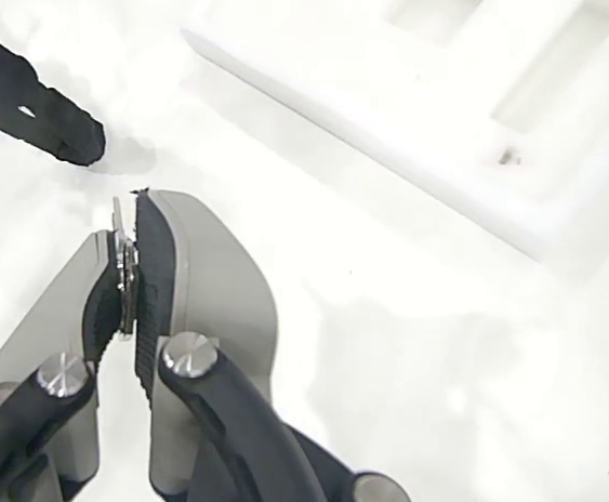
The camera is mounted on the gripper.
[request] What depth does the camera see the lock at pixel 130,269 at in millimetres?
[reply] 110 millimeters
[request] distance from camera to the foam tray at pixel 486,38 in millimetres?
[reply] 362 millimeters
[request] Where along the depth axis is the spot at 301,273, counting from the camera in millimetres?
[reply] 387 millimeters
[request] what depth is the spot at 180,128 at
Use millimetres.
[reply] 432 millimeters
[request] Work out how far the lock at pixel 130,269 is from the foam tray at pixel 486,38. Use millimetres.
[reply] 325 millimeters
